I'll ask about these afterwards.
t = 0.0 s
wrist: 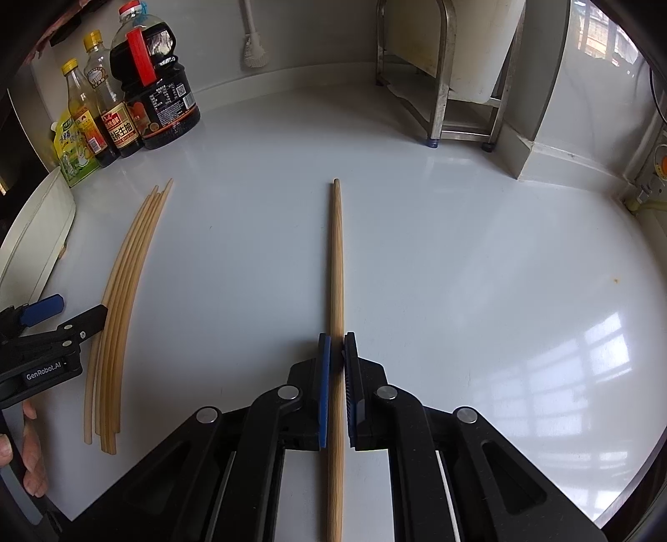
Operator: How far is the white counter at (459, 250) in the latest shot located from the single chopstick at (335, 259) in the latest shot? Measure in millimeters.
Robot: Straight line: 81mm.
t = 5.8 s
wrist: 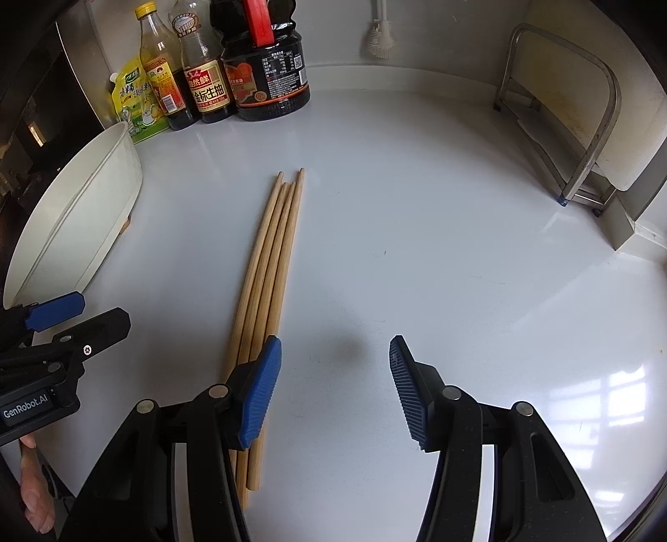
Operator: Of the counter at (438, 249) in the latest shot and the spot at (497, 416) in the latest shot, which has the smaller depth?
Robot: Closer: the spot at (497, 416) in the latest shot
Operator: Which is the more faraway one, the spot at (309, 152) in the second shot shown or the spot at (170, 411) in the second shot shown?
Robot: The spot at (309, 152) in the second shot shown is the more distant one.
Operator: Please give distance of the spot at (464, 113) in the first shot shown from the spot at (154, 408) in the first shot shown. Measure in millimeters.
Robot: The distance is about 383mm.
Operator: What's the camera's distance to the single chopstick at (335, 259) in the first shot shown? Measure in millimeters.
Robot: 153mm from the camera.
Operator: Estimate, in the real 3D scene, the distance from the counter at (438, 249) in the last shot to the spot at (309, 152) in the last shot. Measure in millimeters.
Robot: About 153mm.
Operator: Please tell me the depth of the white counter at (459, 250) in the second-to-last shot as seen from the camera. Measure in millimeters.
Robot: Depth: 154mm.
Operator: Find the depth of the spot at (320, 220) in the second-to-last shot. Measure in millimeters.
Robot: The spot at (320, 220) in the second-to-last shot sits about 172mm away.
